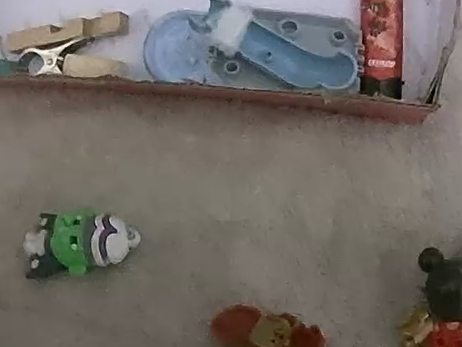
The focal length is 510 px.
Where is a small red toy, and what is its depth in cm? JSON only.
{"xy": [267, 337], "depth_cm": 16.0}
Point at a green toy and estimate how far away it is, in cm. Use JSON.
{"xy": [76, 241], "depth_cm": 19.0}
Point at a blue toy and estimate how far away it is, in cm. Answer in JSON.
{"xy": [267, 53], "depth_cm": 20.3}
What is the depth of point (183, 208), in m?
0.205
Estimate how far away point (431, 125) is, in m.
0.212
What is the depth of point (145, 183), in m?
0.213
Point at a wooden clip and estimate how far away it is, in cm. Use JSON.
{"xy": [67, 32], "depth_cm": 24.3}
